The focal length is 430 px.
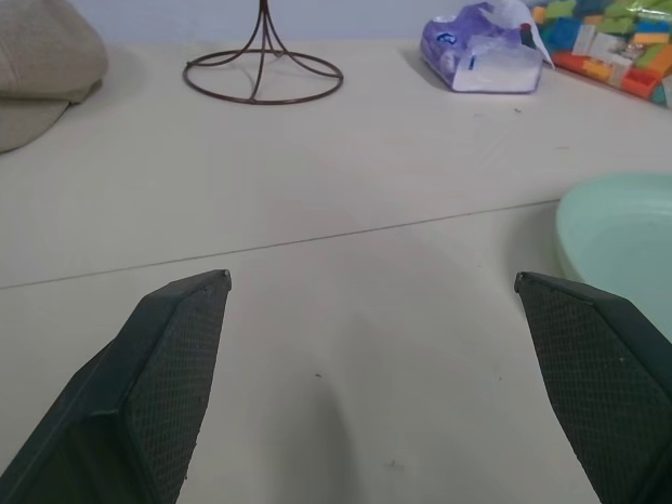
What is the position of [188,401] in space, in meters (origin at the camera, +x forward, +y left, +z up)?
(0.074, 0.026, -0.026)

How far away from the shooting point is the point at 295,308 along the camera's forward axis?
187 mm

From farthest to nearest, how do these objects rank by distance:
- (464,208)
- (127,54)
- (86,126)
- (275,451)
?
(127,54), (86,126), (464,208), (275,451)

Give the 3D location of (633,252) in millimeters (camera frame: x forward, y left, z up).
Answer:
(230, -162, 0)

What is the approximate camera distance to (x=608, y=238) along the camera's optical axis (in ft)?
0.778

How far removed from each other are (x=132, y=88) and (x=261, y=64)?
11.8 cm

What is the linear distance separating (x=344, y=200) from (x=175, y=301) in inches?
7.50

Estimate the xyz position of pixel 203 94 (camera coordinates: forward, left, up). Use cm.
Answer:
(36.7, 11.4, 13.6)

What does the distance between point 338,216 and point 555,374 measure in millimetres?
171

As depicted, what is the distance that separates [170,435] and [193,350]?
0.015 metres

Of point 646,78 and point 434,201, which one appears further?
point 646,78

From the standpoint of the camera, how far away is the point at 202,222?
231 mm

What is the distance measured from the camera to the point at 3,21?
0.888 feet

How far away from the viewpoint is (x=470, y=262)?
0.723 feet

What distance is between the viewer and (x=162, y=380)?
0.214ft

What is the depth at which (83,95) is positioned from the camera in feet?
1.077

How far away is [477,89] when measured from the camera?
42.0 cm

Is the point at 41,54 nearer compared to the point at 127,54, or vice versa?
the point at 41,54

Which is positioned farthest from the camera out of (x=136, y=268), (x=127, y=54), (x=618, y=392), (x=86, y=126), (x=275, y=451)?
(x=127, y=54)

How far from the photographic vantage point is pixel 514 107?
40.5cm

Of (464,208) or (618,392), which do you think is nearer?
(618,392)

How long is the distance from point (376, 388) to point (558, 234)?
122 millimetres

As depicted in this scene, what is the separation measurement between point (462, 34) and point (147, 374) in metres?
0.480
